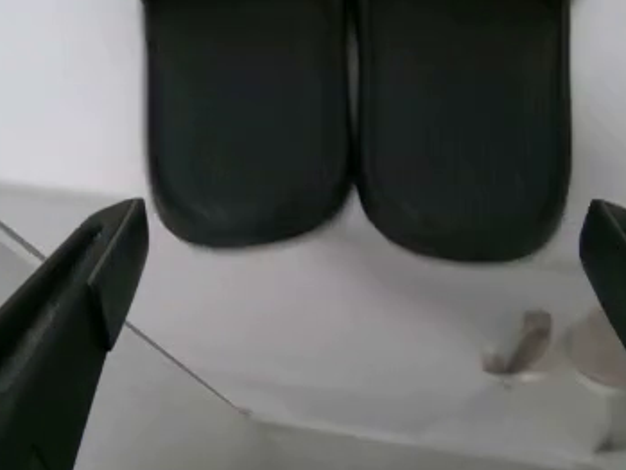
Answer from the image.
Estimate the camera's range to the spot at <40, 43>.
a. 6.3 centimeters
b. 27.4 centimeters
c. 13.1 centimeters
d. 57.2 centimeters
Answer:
b
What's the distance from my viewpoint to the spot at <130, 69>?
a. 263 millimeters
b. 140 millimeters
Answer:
a
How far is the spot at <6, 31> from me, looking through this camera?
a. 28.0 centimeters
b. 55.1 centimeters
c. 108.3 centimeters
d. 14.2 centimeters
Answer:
a
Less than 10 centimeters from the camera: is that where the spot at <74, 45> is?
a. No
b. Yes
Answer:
a
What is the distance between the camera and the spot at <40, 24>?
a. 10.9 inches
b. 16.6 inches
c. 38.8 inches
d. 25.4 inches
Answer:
a
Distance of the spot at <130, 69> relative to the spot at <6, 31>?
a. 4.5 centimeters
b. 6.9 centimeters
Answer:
b
